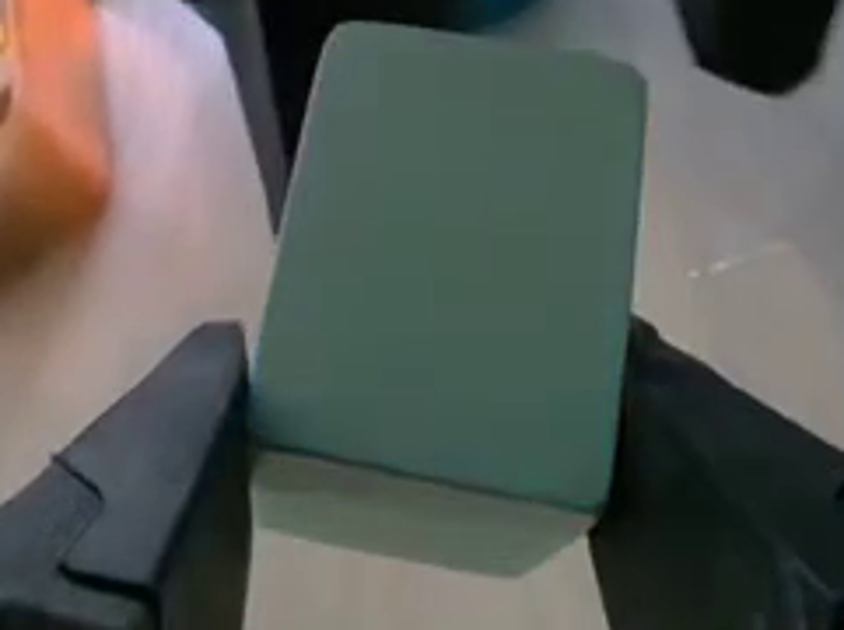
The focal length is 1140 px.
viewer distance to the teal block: 9.2 cm
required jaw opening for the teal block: 2.8 cm
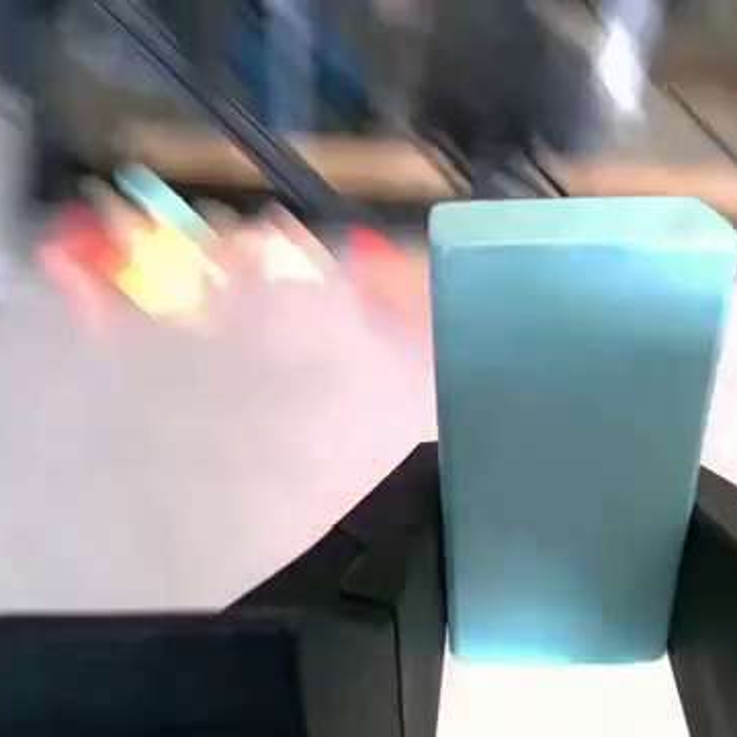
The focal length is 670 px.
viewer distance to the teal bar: 7.3 cm
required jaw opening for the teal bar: 3.0 cm
